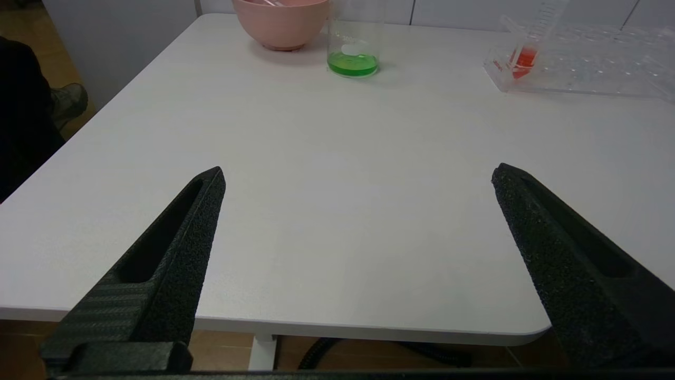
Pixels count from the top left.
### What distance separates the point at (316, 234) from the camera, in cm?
about 27 cm

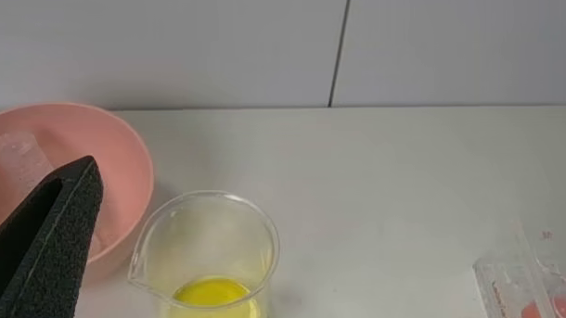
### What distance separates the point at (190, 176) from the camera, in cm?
about 51 cm

